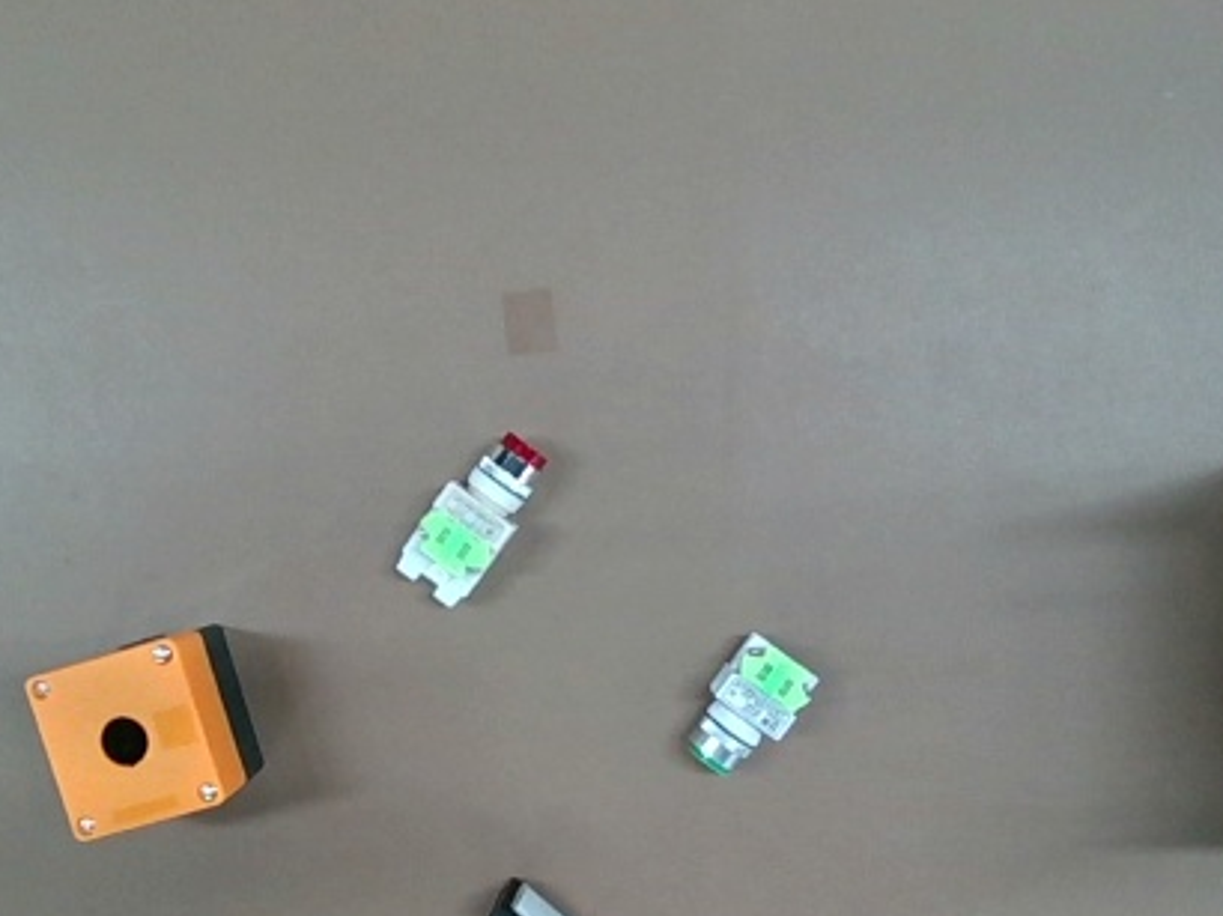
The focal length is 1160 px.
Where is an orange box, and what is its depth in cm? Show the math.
Location: (150, 741)
Opposite edges: (51, 762), (246, 704)
Size in the image = √((246 − 51)² + (762 − 704)²) = 203 px
Actual size ≈ 8.8 cm
Depth = focal length × actual size / size in the image = 1160 × 8.8 / 203 = 50.3 cm
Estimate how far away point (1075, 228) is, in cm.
53.1
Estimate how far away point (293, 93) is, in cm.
53.4
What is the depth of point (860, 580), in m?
0.551
